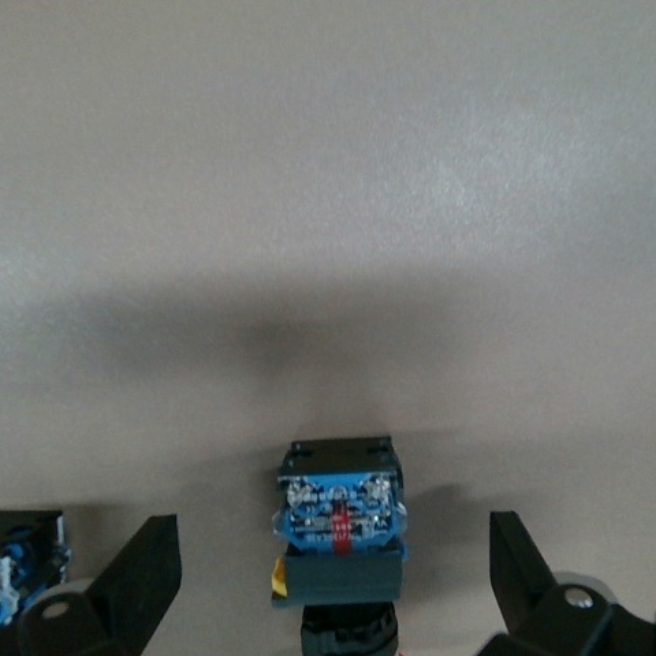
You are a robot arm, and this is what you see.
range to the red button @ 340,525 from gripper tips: 17 mm
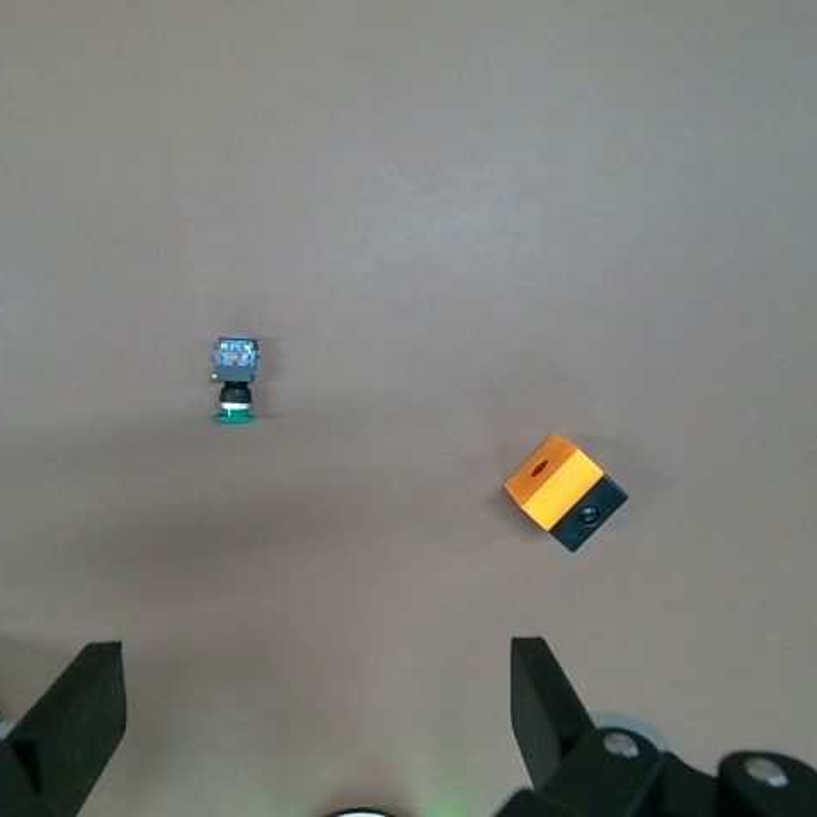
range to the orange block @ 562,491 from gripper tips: 448 mm
